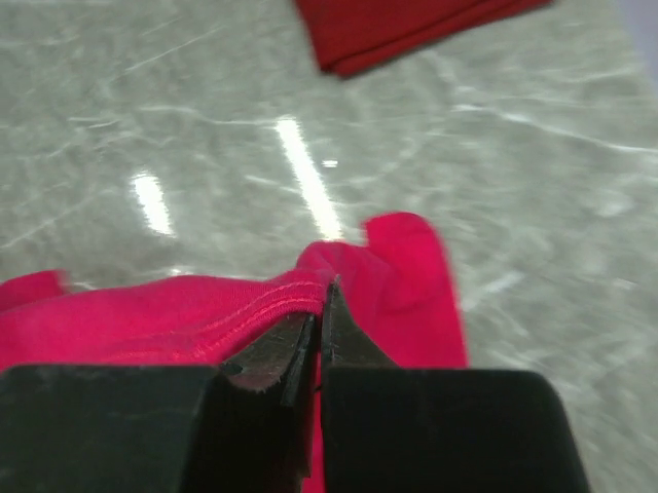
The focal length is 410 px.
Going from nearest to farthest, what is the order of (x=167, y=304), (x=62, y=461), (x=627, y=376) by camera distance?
1. (x=62, y=461)
2. (x=167, y=304)
3. (x=627, y=376)

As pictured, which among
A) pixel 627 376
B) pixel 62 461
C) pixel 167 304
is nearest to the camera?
pixel 62 461

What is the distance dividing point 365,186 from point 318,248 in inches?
2.45

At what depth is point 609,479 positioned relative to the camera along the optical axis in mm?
306

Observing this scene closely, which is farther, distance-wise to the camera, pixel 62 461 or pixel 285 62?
pixel 285 62

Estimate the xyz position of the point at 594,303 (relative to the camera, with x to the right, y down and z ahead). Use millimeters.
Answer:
(204, 47, 316)

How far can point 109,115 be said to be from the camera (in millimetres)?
321

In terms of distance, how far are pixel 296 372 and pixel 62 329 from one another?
10.56 inches

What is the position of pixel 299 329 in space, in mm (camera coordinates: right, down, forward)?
(-9, 21, 100)

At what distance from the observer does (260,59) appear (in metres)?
0.33

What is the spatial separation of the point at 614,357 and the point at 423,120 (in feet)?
0.79

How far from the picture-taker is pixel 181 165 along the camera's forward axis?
318mm

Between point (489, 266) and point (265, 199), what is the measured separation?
184 millimetres

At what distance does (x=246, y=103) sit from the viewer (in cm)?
32.3

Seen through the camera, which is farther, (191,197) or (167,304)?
(191,197)

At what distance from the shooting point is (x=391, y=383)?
3.3cm

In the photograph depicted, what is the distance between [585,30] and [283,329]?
1.243ft

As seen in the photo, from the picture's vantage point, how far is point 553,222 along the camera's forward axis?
1.052ft

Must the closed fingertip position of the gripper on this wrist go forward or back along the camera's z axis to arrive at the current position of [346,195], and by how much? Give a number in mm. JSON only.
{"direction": "forward", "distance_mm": 170}

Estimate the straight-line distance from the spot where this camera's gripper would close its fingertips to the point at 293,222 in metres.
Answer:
0.17

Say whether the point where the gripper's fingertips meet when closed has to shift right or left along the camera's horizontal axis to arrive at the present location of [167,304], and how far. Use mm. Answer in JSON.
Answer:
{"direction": "left", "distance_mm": 111}

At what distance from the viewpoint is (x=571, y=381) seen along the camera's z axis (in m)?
0.31

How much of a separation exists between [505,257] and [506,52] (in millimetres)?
169

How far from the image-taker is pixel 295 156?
32.1 cm

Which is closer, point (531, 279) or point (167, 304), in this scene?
point (167, 304)

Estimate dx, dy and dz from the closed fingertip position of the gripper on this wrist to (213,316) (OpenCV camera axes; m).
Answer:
(-0.077, 0.030, 0.120)

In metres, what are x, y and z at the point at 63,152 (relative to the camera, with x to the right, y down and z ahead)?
(-0.217, -0.073, 0.318)
